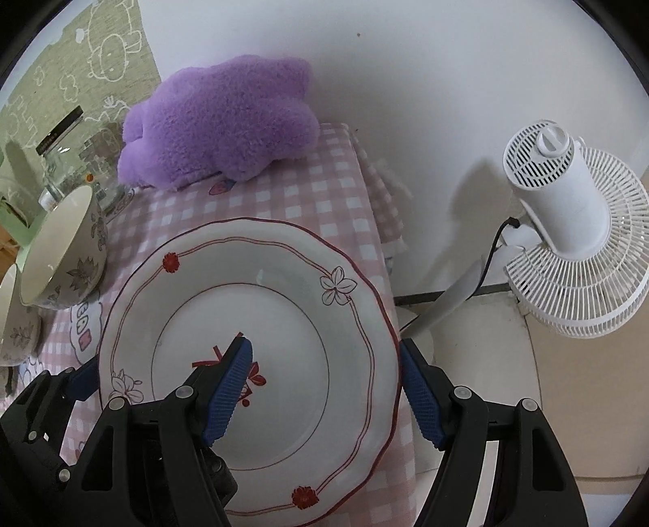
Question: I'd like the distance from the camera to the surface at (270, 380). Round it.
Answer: Around 13 centimeters.

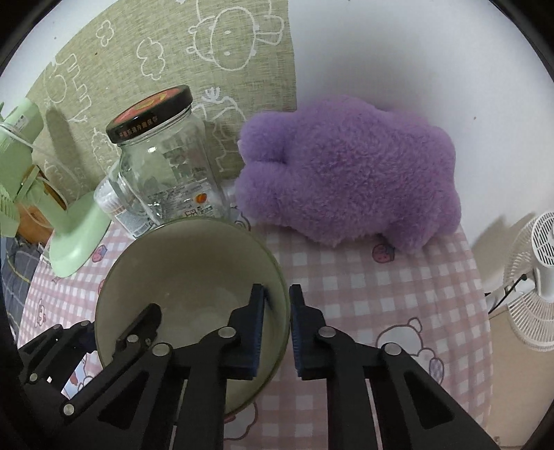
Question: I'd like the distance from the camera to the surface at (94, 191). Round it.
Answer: Around 28 centimeters.

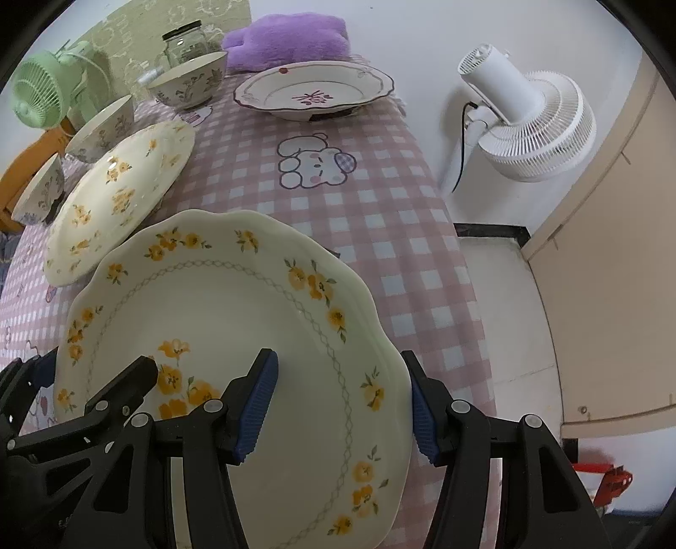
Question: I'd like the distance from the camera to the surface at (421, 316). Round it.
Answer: Around 14 centimeters.

